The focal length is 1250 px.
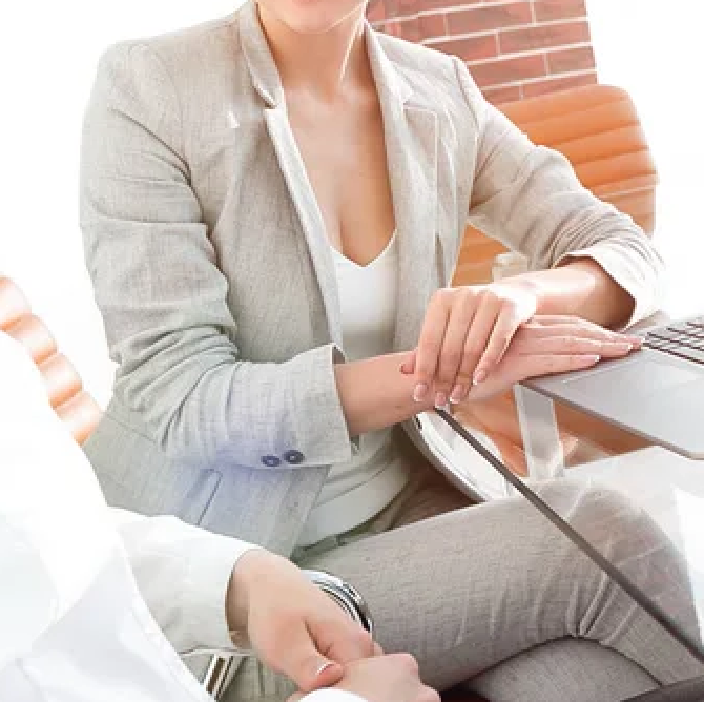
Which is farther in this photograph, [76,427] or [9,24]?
[9,24]

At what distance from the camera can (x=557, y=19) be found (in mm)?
3993

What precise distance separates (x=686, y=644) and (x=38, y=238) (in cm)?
362

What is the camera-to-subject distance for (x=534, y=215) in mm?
1661

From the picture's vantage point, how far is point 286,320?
4.79ft

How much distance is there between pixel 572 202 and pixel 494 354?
1.52 ft

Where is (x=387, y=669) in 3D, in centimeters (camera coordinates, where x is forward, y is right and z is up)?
(82, 2, -21)

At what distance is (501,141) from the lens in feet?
5.57

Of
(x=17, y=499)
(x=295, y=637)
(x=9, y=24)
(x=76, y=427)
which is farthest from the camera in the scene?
(x=9, y=24)

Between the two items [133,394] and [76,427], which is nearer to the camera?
[133,394]

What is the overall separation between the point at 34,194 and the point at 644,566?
139 inches

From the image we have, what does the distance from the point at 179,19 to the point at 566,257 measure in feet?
10.0

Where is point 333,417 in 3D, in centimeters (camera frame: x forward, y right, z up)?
(129, -2, -7)

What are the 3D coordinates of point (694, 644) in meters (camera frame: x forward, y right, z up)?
(0.83, 0.22, -0.19)

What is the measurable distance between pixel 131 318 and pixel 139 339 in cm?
3

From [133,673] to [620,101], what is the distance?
2251 millimetres

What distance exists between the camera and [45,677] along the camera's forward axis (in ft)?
2.49

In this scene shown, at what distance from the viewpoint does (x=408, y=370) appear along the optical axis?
4.27 feet

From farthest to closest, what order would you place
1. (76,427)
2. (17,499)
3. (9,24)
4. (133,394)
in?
1. (9,24)
2. (76,427)
3. (133,394)
4. (17,499)

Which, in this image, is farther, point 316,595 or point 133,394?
point 133,394

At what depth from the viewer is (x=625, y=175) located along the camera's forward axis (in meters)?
2.74

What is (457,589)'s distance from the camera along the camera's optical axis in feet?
3.96

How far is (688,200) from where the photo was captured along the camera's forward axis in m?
2.82
